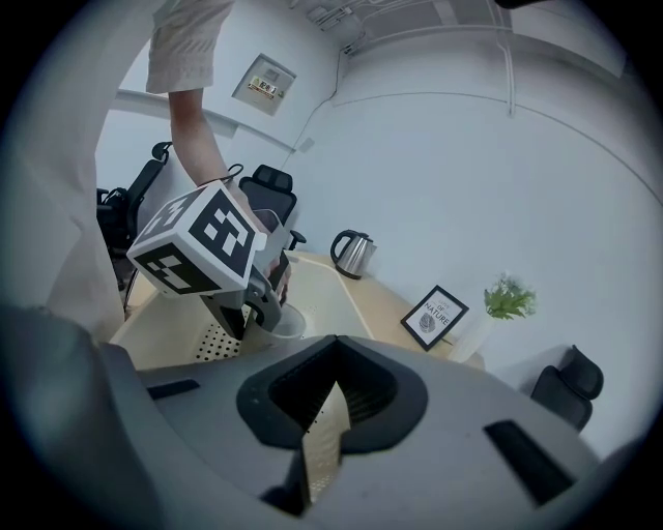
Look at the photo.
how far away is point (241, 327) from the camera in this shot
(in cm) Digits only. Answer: 18.6
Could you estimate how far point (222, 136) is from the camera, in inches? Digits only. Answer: 44.0
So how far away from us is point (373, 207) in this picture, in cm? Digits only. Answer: 100.9
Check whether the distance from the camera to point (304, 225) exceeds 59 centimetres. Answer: yes
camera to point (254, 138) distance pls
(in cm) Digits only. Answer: 129.0
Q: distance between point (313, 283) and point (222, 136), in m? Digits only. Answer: 1.854
